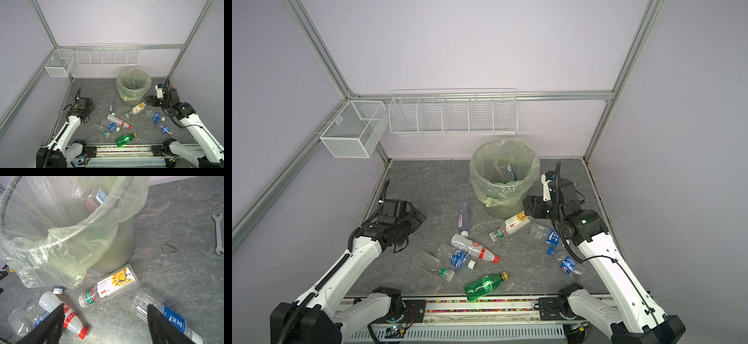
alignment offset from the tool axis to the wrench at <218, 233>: 35.9 cm right, 0.9 cm up.
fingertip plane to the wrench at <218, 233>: 23.3 cm.
